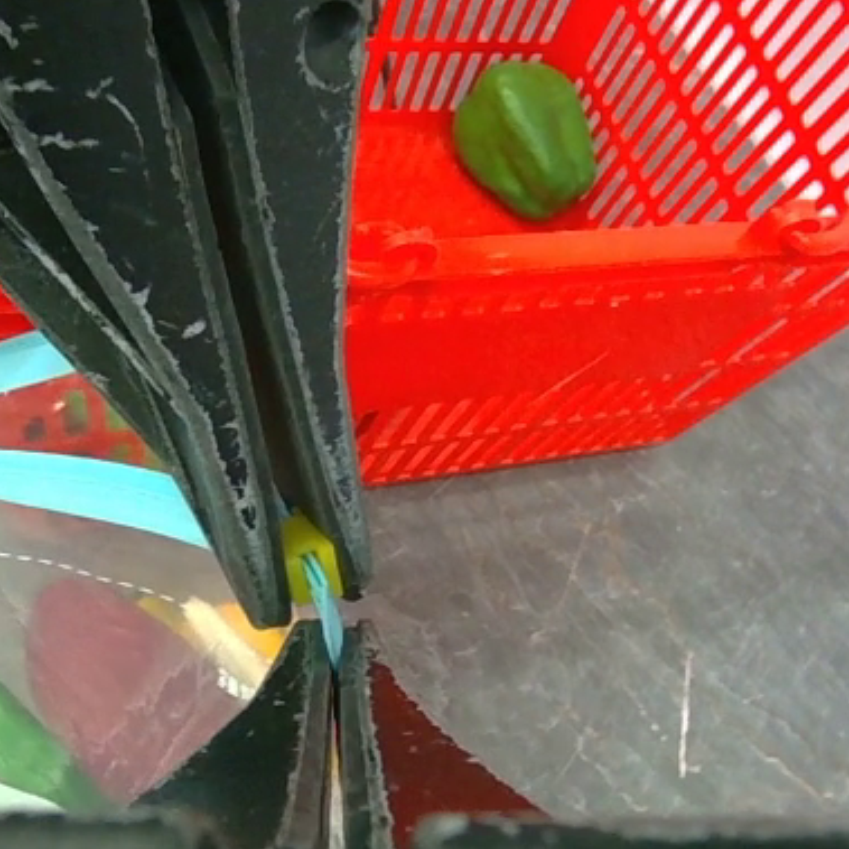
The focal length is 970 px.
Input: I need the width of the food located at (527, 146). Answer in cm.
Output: 7.7 centimetres
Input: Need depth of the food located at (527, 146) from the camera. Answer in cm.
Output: 57.2 centimetres
